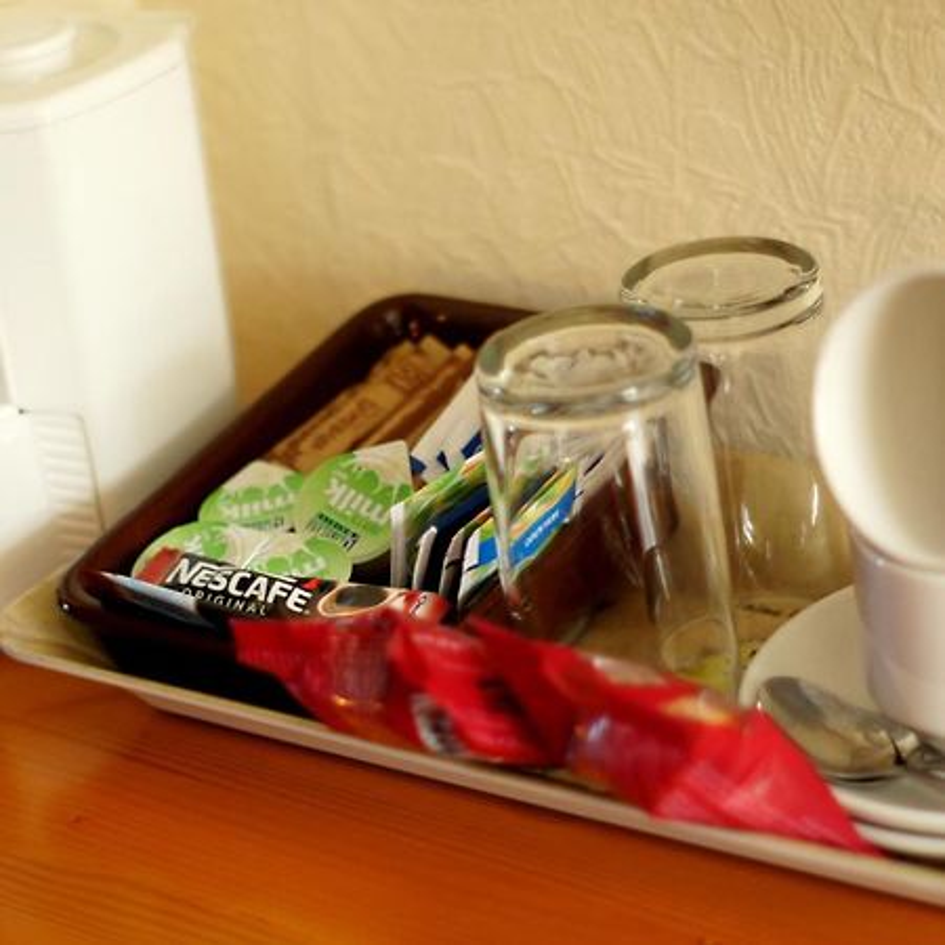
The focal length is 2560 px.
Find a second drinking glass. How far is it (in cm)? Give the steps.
Location: (607, 490)
Edge pixels: (557, 313), (658, 666)
Size in pixels = √((658 − 557)² + (666 − 313)²) = 367 px
Actual size ≈ 11.9 cm
Distance = focal length × actual size ÷ size in pixels = 2560 × 11.9 ÷ 367 = 83.0 cm
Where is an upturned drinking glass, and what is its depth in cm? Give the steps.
Location: (757, 414)
Edge pixels: (723, 238), (794, 612)
Size in pixels = √((794 − 723)² + (612 − 238)²) = 381 px
Actual size ≈ 13.1 cm
Distance = focal length × actual size ÷ size in pixels = 2560 × 13.1 ÷ 381 = 88.0 cm
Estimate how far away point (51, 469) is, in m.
0.945
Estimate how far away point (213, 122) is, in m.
1.065
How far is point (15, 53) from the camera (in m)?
0.905
